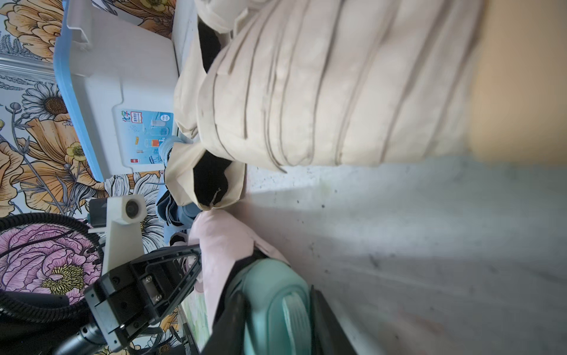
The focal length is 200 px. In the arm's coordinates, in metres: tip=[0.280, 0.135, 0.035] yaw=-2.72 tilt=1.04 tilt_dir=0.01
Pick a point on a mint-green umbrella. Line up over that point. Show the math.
Mint-green umbrella: at (276, 292)
Spot straight below the gripper: (324, 279)
Error right in the picture ≈ 0.013 m, ignoring height (the point only appears left of the landing spot because of the viewpoint)
Error up in the picture ≈ 0.014 m, ignoring height (the point only appears below the landing spot because of the viewpoint)
Picture right, in the arm's axes = (cos(yaw), sin(yaw)) = (cos(-2.72), sin(-2.72)) = (-0.912, -0.409)
Picture up, in the arm's axes = (-sin(yaw), cos(yaw)) = (0.409, -0.912)
Move = error right × picture right + error up × picture up = 0.013 × (-0.912, -0.409) + 0.014 × (0.409, -0.912) = (-0.006, -0.018) m
Goal = tip + move = (0.280, 0.135) + (-0.006, -0.018) = (0.274, 0.117) m
Distance to move = √((-0.006)² + (-0.018)²) = 0.019 m
Lined up before the move (within 0.02 m)? 0.019 < 0.02, so yes
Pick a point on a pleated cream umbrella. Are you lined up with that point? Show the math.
Pleated cream umbrella: at (322, 92)
Spot straight below the gripper: (324, 279)
Error right in the picture ≈ 0.031 m
Error up in the picture ≈ 0.079 m
Picture right, in the arm's axes = (cos(yaw), sin(yaw)) = (cos(-2.72), sin(-2.72)) = (-0.912, -0.409)
Picture up, in the arm's axes = (-sin(yaw), cos(yaw)) = (0.409, -0.912)
Move = error right × picture right + error up × picture up = 0.031 × (-0.912, -0.409) + 0.079 × (0.409, -0.912) = (0.004, -0.085) m
Goal = tip + move = (0.280, 0.135) + (0.004, -0.085) = (0.284, 0.050) m
Distance to move = √(0.004² + (-0.085)²) = 0.085 m
Lined up (within 0.02 m)? 0.085 ≥ 0.02, so no
